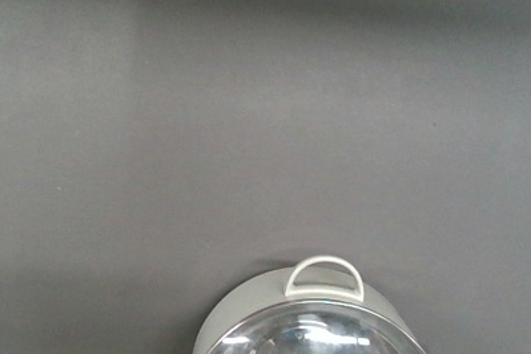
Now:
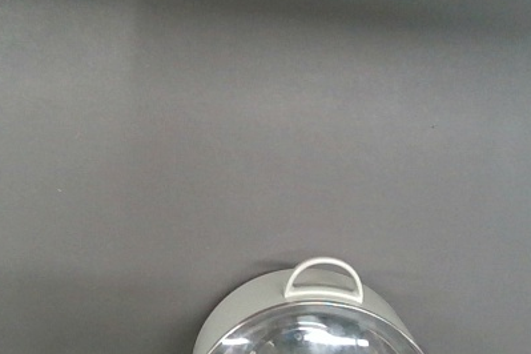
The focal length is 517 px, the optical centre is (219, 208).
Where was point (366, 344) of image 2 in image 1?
[367, 342]
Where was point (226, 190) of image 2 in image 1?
[227, 188]
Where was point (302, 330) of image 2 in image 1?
[303, 329]
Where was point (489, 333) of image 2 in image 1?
[490, 331]
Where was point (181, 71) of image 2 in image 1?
[181, 68]
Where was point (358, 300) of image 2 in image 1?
[359, 298]
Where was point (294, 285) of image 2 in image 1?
[295, 283]
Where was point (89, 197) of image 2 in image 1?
[89, 195]
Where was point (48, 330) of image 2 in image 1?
[48, 329]
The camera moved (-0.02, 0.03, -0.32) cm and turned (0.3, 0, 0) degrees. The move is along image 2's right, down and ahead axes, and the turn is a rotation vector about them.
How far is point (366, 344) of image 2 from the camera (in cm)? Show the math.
In image 1: (367, 342)
Lens distortion: small
Corrected for the turn = (367, 342) rotated by (-0.3, 0, 0) degrees = (367, 345)
Disparity in x = 367 - 366 = 1 px, too small to triangulate
Depth by eye: about 54.4 cm
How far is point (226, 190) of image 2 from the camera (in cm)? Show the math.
In image 1: (227, 188)
Lens distortion: small
Corrected for the turn = (227, 188) rotated by (-0.3, 0, 0) degrees = (227, 191)
Disparity in x = 227 - 226 = 1 px, too small to triangulate
Depth by eye: about 58.1 cm
